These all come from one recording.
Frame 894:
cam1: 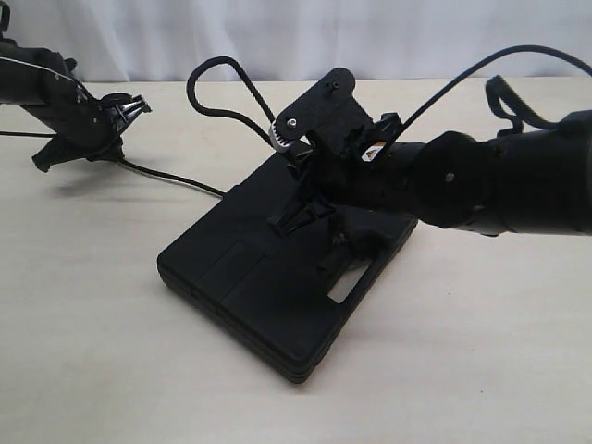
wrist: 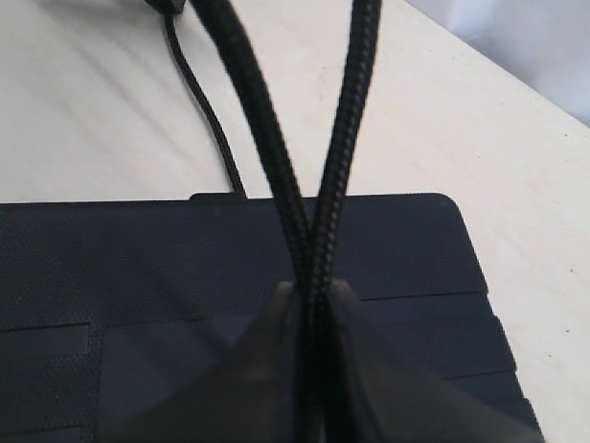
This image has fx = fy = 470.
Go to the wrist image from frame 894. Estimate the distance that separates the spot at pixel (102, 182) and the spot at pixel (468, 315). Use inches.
Approx. 9.0 inches.
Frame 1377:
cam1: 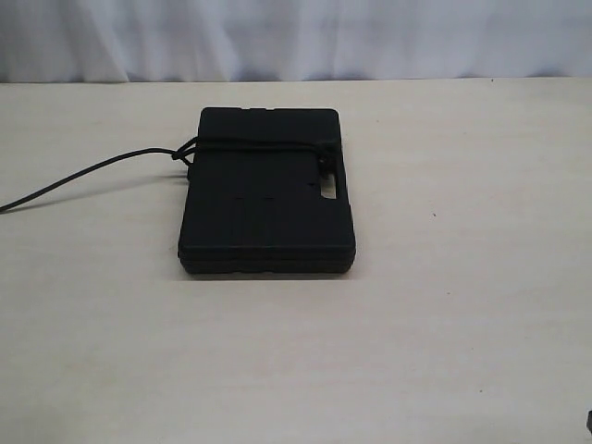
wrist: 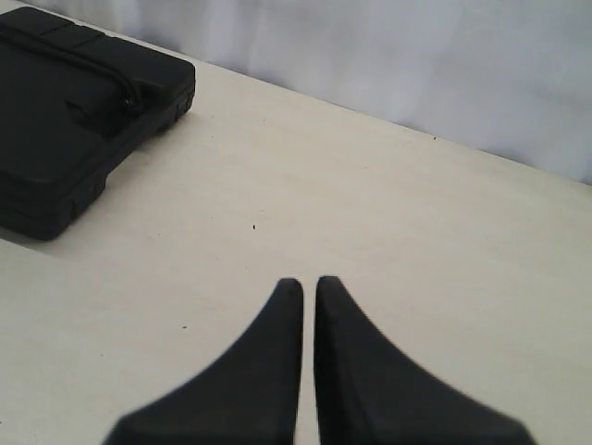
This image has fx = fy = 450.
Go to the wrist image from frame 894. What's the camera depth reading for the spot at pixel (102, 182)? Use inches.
Approx. 11.8 inches.
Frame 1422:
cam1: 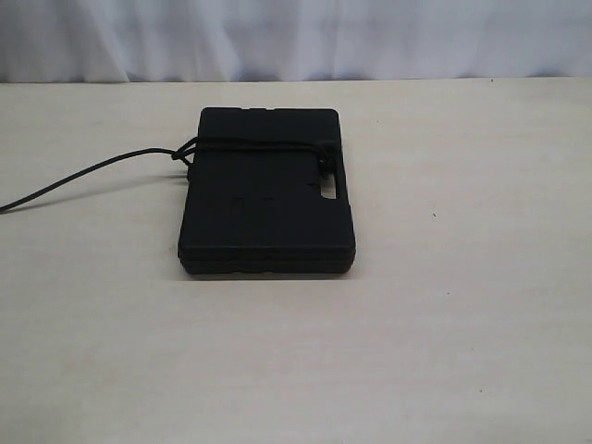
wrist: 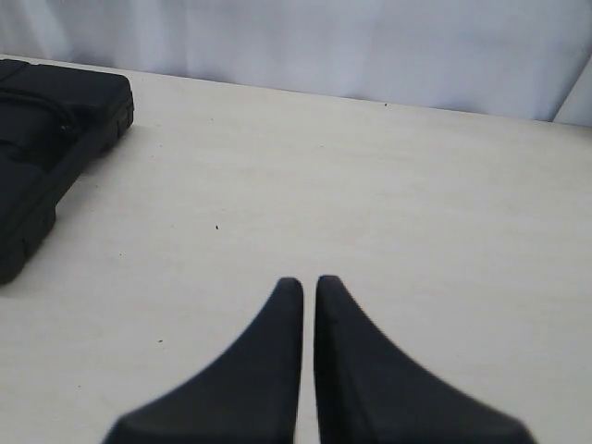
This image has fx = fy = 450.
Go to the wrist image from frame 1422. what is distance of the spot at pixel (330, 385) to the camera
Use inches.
Approx. 3.4 inches.
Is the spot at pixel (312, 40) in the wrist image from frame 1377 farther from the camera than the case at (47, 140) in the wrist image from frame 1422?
Yes.
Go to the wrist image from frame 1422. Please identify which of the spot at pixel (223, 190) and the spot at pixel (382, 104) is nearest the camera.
The spot at pixel (223, 190).
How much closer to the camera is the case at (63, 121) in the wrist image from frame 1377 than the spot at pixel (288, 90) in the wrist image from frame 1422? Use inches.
13.1 inches.
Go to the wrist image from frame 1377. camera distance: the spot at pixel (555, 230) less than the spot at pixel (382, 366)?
No.
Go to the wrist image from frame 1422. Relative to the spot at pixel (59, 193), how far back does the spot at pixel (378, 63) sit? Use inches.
Approx. 11.7 inches.
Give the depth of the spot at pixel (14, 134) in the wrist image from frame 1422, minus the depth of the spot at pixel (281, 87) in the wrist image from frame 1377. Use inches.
-12.7 inches.
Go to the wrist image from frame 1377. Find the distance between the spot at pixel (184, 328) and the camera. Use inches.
Approx. 12.6 inches.
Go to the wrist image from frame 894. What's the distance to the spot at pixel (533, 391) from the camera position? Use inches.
Approx. 11.4 inches.
